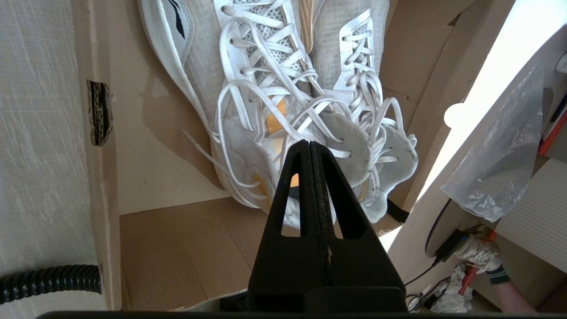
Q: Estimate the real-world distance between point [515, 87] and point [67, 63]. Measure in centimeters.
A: 88.2
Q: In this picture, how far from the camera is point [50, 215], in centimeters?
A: 27.4
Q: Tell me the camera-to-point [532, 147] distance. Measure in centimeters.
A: 83.5
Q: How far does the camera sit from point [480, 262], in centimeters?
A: 112.8
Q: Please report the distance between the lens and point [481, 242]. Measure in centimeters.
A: 110.9
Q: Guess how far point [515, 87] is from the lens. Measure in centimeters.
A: 69.4
